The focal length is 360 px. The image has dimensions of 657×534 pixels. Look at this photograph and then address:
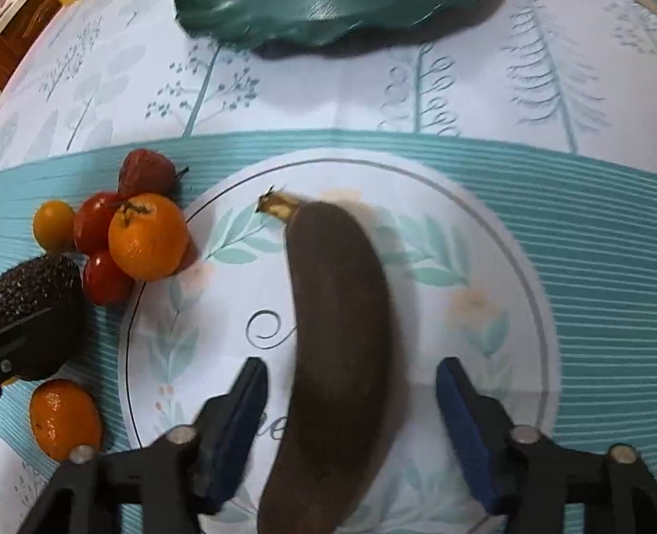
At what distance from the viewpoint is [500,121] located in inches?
5.89

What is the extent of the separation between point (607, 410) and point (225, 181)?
0.675 feet

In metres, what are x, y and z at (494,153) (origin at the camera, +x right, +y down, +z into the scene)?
(0.075, -0.053, 0.146)

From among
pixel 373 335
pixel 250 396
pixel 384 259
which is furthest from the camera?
pixel 384 259

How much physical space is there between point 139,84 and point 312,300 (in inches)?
8.50

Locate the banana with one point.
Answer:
[338, 365]

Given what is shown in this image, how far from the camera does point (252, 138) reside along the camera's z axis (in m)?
0.173

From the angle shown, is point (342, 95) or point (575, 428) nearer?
point (575, 428)

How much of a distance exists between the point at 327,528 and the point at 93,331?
0.155 metres

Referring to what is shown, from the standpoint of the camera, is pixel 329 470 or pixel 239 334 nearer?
pixel 329 470

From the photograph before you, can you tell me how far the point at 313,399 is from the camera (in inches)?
4.27

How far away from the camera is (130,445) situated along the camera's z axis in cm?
14.6

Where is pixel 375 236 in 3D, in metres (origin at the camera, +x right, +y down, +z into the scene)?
(0.019, -0.013, 0.147)

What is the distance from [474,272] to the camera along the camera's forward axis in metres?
0.135

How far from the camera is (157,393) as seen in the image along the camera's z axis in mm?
149

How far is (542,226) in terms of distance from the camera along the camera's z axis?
0.134 metres

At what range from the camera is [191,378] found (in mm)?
148

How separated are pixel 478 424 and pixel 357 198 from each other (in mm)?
105
